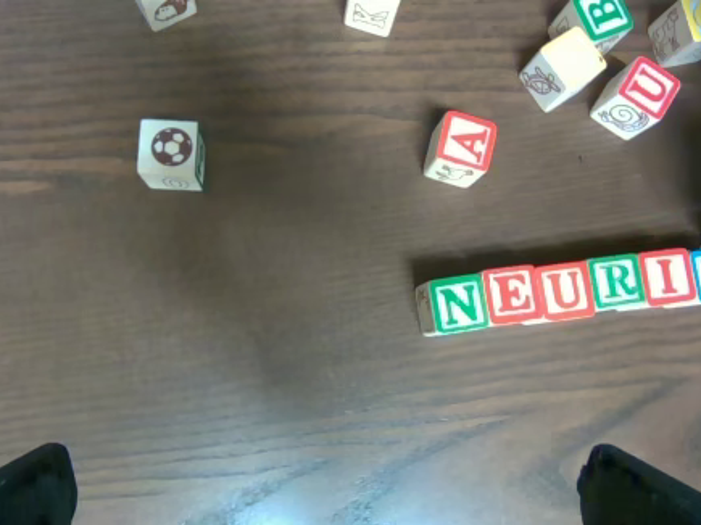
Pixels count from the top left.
How far is the ball-picture cube located at (173, 152) from the fingertips, broken down into sideways, up-down and forward-back?
Left by 0.079 m, up by 0.017 m, forward by 0.206 m

